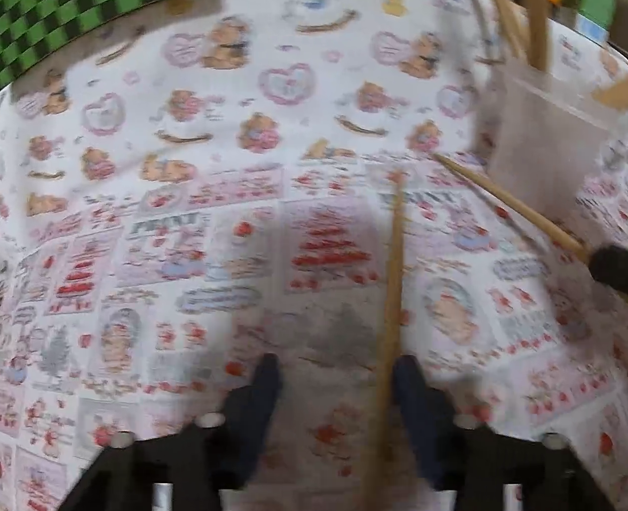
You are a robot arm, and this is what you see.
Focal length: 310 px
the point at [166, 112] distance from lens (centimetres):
18.0
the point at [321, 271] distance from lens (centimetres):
16.0
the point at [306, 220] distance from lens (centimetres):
18.7
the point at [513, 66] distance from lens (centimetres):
14.6
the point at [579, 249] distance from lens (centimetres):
11.8
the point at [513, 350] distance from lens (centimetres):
12.2
